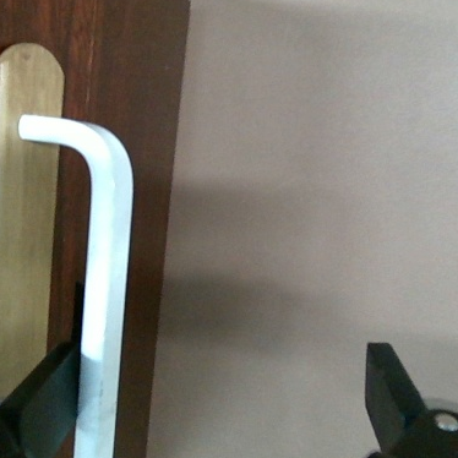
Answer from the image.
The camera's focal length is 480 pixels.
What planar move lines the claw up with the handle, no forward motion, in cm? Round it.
Left by 3 cm, up by 7 cm.
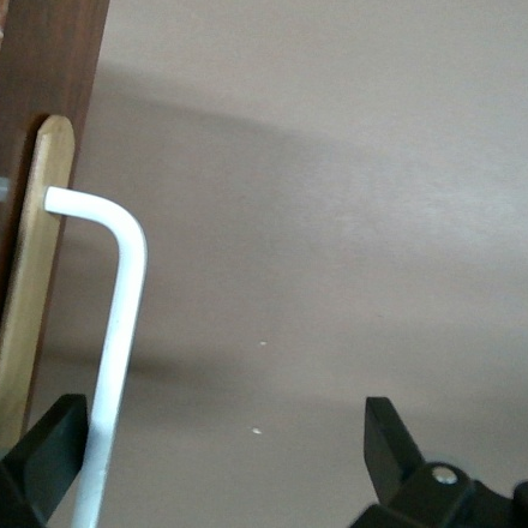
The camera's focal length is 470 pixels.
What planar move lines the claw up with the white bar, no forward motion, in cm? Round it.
Left by 5 cm, up by 8 cm.
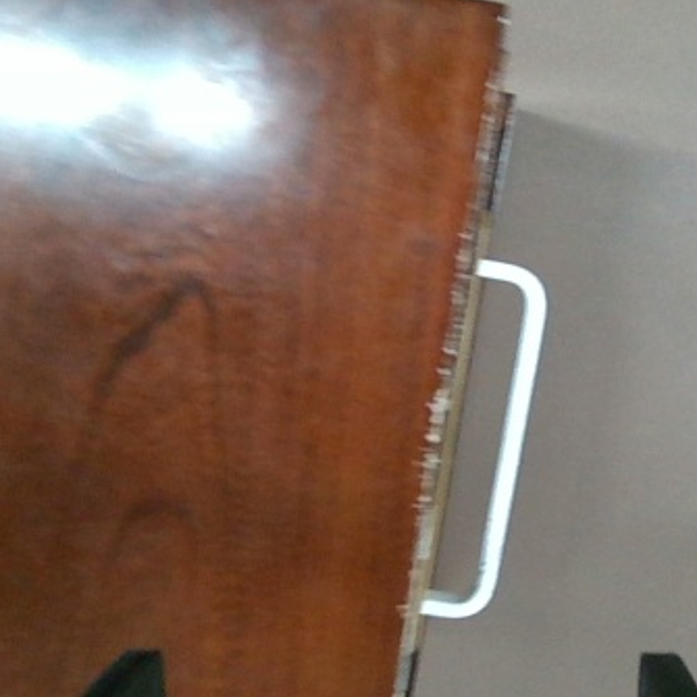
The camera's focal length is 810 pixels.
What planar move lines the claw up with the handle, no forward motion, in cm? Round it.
Right by 4 cm, up by 6 cm.
